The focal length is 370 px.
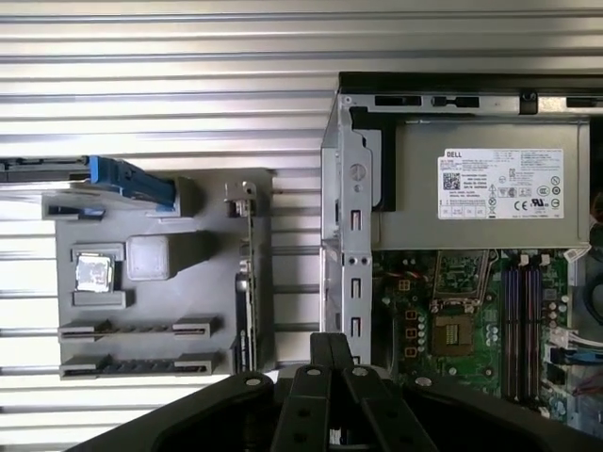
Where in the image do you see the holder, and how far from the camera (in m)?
(152,301), 0.372 m

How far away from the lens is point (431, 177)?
22.3 centimetres

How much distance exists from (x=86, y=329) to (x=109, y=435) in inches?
12.57

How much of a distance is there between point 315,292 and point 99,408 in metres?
0.254

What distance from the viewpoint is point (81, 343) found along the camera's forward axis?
0.372 meters

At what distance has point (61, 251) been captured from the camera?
37.0cm

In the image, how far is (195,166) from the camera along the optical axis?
376 millimetres

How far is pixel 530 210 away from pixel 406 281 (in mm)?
151

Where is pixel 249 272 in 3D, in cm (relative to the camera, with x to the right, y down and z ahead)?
(-4.2, 3.4, 29.9)

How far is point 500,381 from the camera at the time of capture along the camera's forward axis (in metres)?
0.371

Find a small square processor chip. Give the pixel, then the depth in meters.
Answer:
[92, 273], 0.360 meters

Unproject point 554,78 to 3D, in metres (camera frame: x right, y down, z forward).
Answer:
(0.145, -0.087, 0.211)

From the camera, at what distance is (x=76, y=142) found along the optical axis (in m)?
0.375

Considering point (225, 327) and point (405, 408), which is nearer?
point (405, 408)

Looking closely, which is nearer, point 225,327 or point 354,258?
point 354,258

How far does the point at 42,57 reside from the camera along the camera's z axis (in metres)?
0.374

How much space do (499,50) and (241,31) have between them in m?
0.261

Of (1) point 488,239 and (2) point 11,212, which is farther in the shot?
(2) point 11,212

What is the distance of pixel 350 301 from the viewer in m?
0.209
